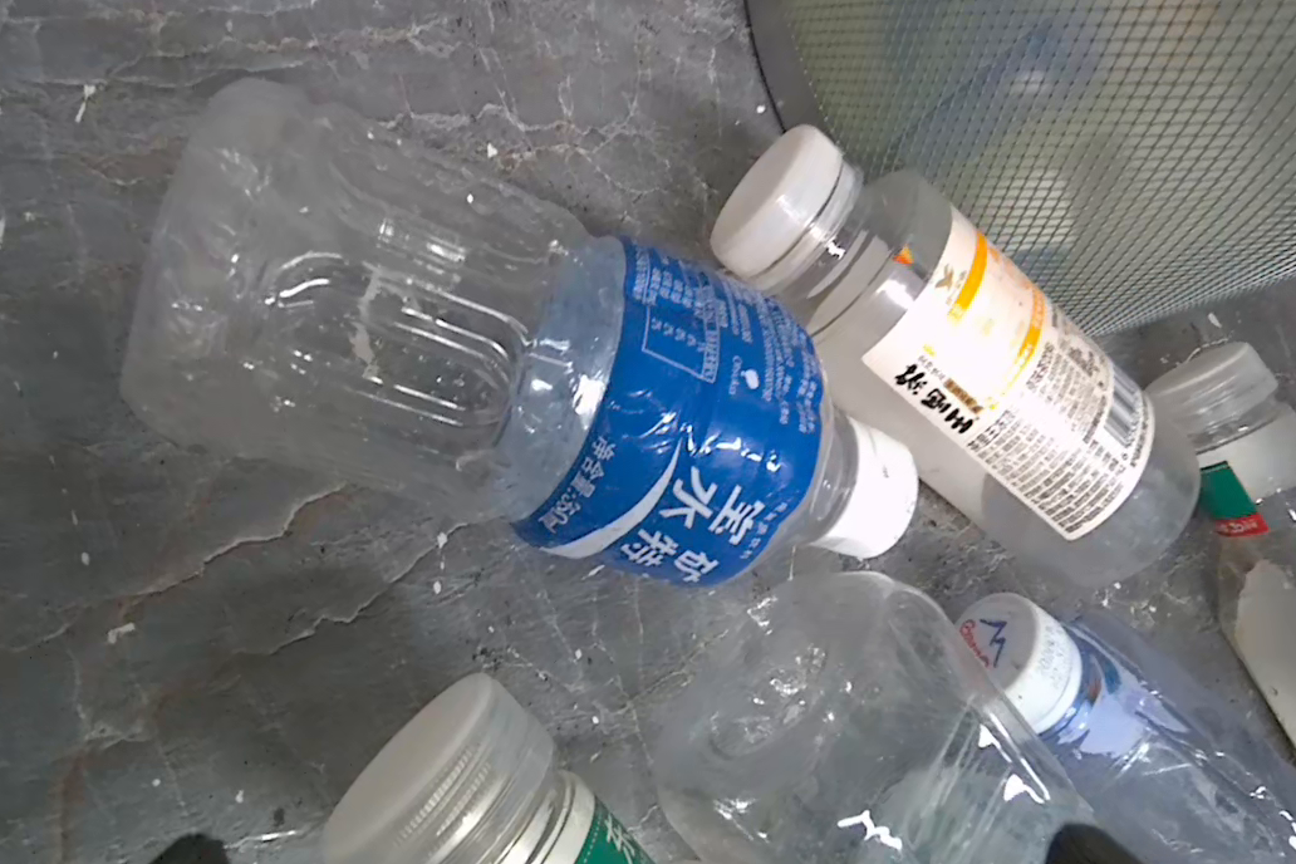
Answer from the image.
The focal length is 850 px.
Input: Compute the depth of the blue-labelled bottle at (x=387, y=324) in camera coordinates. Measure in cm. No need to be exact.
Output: 14
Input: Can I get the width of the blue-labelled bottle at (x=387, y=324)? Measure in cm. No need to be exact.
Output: 5
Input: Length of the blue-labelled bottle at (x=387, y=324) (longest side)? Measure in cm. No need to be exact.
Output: 16
